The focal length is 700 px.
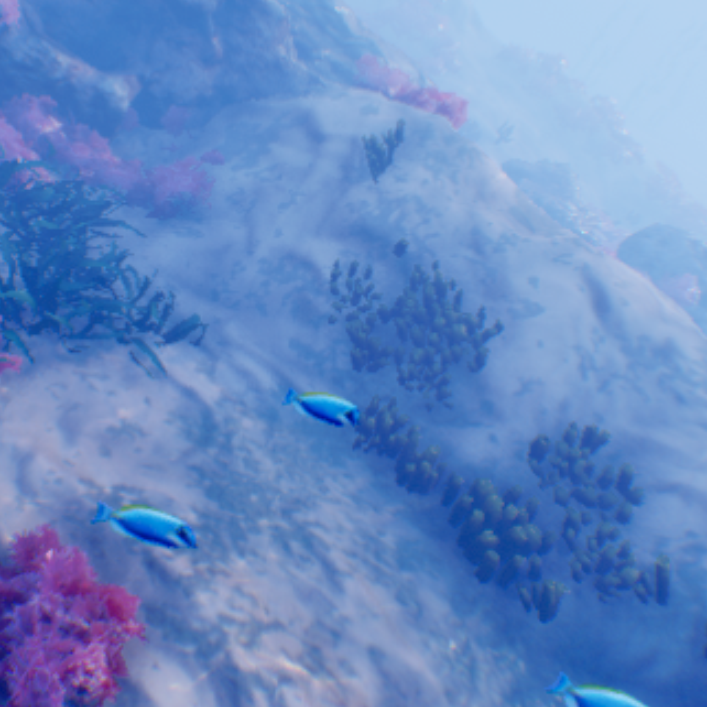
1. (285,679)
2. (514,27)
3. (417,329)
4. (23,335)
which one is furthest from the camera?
(514,27)

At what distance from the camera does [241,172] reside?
488 inches

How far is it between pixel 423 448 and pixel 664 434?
3345 millimetres

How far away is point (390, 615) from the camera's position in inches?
296

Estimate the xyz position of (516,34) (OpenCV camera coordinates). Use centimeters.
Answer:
(1574, -3111, 6611)

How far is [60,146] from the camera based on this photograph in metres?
11.0

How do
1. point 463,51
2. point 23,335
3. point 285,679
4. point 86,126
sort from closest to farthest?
point 285,679 < point 23,335 < point 86,126 < point 463,51

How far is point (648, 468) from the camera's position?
32.8 ft

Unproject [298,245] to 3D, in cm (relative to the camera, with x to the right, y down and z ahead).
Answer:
(-95, -185, 1164)

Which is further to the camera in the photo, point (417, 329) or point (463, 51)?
point (463, 51)

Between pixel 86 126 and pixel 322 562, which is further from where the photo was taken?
pixel 86 126

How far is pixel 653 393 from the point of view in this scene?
425 inches

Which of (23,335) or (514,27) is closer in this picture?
(23,335)

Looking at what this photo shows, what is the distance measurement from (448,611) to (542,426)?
10.7ft

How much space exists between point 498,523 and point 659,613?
5.97 ft

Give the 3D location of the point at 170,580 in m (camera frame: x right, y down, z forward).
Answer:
(-1.67, 1.98, 6.61)

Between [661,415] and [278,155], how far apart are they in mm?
7370

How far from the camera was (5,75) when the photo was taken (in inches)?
424

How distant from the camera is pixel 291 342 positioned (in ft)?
35.9

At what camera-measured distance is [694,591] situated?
346 inches

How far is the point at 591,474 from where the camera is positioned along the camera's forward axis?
32.8 ft

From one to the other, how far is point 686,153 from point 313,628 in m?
58.0

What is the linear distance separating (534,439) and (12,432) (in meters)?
6.35
